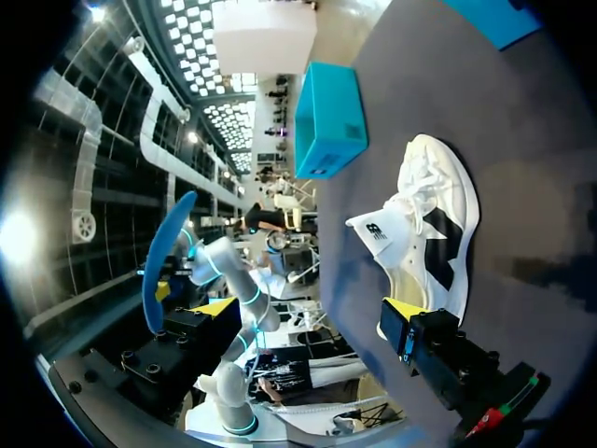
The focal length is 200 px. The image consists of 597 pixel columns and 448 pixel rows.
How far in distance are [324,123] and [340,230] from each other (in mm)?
386

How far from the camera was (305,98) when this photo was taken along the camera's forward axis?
616 millimetres

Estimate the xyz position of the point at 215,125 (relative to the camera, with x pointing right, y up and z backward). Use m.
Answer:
(-3.577, 3.862, -5.926)

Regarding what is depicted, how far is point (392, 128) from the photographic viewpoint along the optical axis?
0.35 metres

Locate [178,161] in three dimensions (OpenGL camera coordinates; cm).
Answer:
(-428.6, 221.3, -501.4)

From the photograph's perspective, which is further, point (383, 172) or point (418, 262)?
point (383, 172)

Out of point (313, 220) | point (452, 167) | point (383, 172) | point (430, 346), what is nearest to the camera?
point (430, 346)

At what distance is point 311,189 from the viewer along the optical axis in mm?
4278

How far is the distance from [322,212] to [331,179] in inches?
7.92

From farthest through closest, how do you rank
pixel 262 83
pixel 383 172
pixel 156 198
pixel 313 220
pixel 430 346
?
pixel 262 83 > pixel 156 198 > pixel 313 220 > pixel 383 172 > pixel 430 346

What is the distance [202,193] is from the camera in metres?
6.45

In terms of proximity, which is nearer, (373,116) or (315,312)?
(373,116)

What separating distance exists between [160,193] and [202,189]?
77.89 inches

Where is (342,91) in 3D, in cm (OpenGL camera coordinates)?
(8.8, 38.6, -44.9)

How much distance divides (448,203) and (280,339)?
374.3cm

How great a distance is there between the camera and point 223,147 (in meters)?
6.67

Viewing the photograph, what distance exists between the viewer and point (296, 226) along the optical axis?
3.01 meters

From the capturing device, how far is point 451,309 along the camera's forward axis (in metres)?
0.20

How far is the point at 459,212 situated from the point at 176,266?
1.639ft

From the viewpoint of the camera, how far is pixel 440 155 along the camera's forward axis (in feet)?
0.64

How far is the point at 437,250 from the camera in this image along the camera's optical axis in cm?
19.1

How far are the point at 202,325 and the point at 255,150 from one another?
24.222 feet

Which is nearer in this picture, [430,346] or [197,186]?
[430,346]
